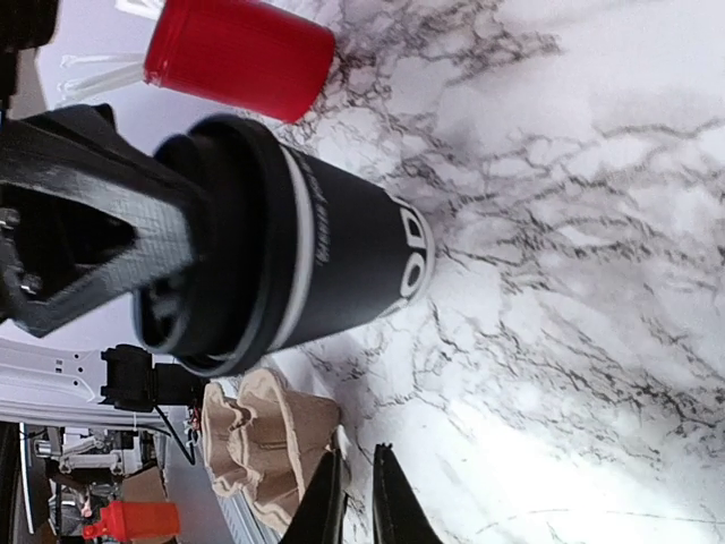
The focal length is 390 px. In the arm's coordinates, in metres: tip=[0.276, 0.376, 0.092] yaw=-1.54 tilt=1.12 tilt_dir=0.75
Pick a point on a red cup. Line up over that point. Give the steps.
Red cup: pixel (245, 53)
Going straight down, the gripper lands at: (515, 430)
Error right in the image ≈ -0.142 m
Error up in the image ≈ 0.271 m
Image right, in the arm's axes = (cos(yaw), sin(yaw)) = (cos(-1.54), sin(-1.54)) = (0.031, -1.000)
Image up, in the arm's axes = (-sin(yaw), cos(yaw)) = (1.000, 0.031)
Move = error right × image right + error up × image up = -0.142 × (0.031, -1.000) + 0.271 × (1.000, 0.031) = (0.267, 0.150) m
Goal = tip + move = (0.276, 0.376) + (0.267, 0.150) = (0.543, 0.526) m
Distance to move = √(0.267² + 0.150²) = 0.306 m
Lined up before moving (within 0.02 m)? 0.306 ≥ 0.02, so no
